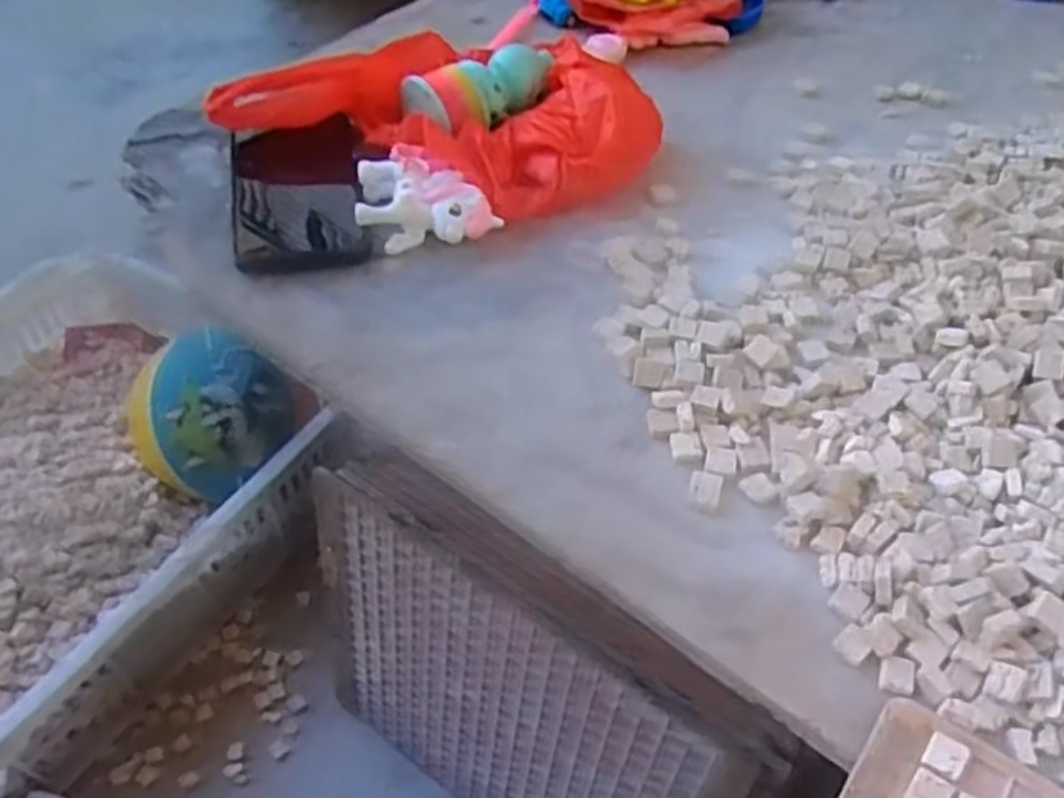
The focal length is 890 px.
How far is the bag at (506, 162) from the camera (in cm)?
59.9
